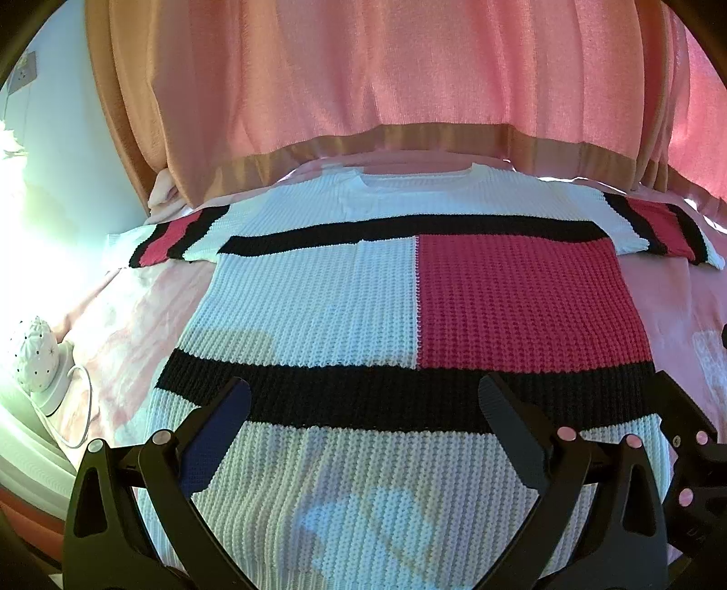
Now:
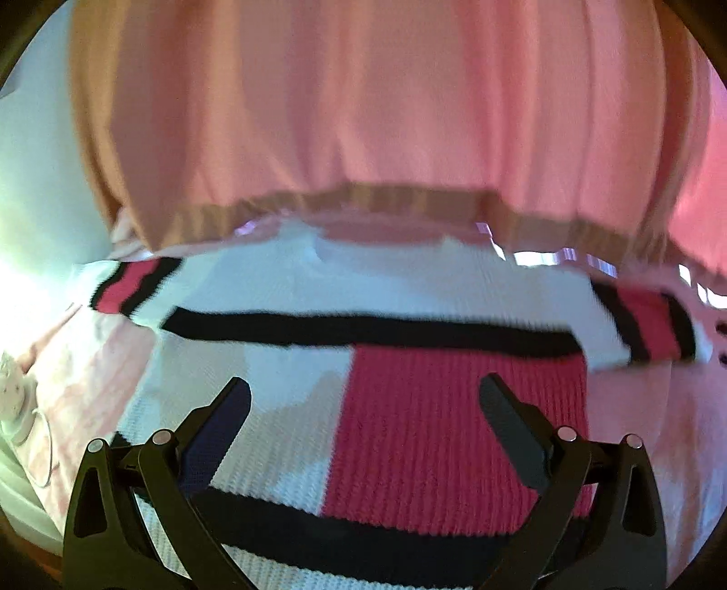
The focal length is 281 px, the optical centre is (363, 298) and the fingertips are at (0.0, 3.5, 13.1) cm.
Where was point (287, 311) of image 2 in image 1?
[345, 220]
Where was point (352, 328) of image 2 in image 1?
[410, 224]
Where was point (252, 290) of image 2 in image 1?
[308, 212]
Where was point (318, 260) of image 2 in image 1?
[365, 186]
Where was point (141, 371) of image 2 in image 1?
[201, 292]
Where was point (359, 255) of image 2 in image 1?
[400, 180]
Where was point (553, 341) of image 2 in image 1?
[581, 229]
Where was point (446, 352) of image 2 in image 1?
[494, 237]
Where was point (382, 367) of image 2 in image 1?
[444, 247]
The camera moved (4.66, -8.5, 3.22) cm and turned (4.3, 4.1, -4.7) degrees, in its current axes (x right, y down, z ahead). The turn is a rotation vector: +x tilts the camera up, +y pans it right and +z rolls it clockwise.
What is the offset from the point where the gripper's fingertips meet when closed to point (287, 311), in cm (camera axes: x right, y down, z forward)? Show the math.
Same point in image 1: (345, 220)
Lens distortion: small
With the camera's turn undone = (345, 220) rotated by (-4.3, -4.1, 4.7) degrees = (331, 240)
Shift in y = 240 - 311 = -71 px
Pixels from centre = 240 - 298 = -58 px
Depth = (focal length * move down - pixels from centre * move ahead) / shift = (281 * (-8.5) - (-58) * 3.22) / (-71) = (-2388.5 - (-186.76)) / (-71) = -2201.74 / (-71) = 31.0 cm
Right of the camera ≈ -8.6 cm
Down from the camera ≈ 1.5 cm
From the fingertips = (right, down, depth) - fingertips = (-8.6, 1.5, 31.0) - (0.0, 3.5, 13.1) = (-8.6, -2.0, 17.9) cm
Is that point where the fingertips would close? no
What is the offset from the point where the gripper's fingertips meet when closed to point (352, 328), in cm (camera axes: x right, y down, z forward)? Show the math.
Same point in image 1: (410, 224)
Lens distortion: small
With the camera's turn undone = (410, 224) rotated by (-4.3, -4.1, 4.7) degrees = (394, 250)
Shift in y = 250 - 328 = -78 px
Pixels from centre = 250 - 298 = -48 px
Depth = (focal length * move down - pixels from centre * move ahead) / shift = (281 * (-8.5) - (-48) * 3.22) / (-78) = (-2388.5 - (-154.56)) / (-78) = -2233.94 / (-78) = 28.6 cm
Right of the camera = (x - centre x) * depth / focal length = (352 - 363) * 28.6 / 281 = -1.1 cm
Down from the camera = (y - centre y) * depth / focal length = (328 - 298) * 28.6 / 281 = 3.1 cm
From the fingertips = (right, down, depth) - fingertips = (-1.1, 3.1, 28.6) - (0.0, 3.5, 13.1) = (-1.1, -0.4, 15.5) cm
Is that point where the fingertips would close? no
